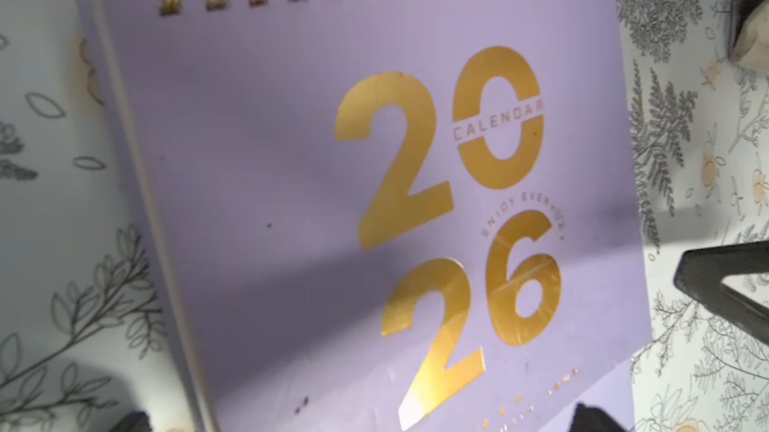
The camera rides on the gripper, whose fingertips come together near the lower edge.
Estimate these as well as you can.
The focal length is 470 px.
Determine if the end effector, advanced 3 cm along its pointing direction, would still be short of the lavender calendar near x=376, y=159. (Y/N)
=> Y
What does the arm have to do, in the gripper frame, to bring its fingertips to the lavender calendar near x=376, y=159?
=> right: 0.5 cm, up: 3.6 cm and forward: 4.3 cm
